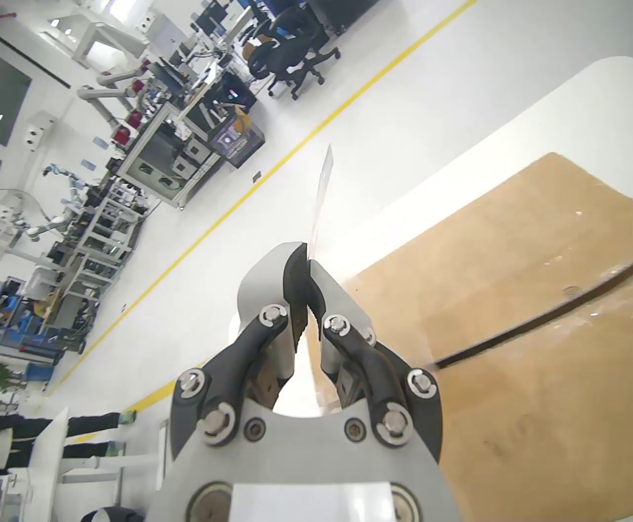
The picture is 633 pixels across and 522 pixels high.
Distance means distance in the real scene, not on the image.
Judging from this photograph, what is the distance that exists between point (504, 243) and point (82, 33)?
288.59 inches

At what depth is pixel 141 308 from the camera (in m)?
2.823

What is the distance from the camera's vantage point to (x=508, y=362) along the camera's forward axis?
16.2cm

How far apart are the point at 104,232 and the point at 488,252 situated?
17.869 ft

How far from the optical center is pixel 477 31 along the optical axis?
135.3 centimetres

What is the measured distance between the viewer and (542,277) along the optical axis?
0.545 feet

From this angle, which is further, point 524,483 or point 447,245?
point 447,245

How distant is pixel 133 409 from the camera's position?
1.983m

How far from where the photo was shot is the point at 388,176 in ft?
4.363

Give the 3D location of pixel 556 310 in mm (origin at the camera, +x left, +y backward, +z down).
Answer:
(-176, -154, 33)

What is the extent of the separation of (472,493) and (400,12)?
10.573 ft

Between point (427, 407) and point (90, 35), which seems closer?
point (427, 407)

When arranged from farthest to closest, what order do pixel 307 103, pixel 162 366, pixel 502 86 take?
1. pixel 307 103
2. pixel 162 366
3. pixel 502 86

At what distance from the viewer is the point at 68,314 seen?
12.897 feet

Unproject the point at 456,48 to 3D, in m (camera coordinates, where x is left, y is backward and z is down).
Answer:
(-0.964, -1.410, -1.398)

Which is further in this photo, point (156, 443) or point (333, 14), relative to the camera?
point (333, 14)

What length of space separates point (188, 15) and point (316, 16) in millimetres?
3235

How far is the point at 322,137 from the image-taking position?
1.915 m

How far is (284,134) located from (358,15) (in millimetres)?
1741

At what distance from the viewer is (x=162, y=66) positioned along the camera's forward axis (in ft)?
7.592

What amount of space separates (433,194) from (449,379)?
1.182 feet

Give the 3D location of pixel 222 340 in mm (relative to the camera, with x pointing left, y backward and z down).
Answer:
(590, -1623, 535)

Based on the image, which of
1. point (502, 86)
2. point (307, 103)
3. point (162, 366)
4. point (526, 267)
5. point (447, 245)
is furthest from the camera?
point (307, 103)
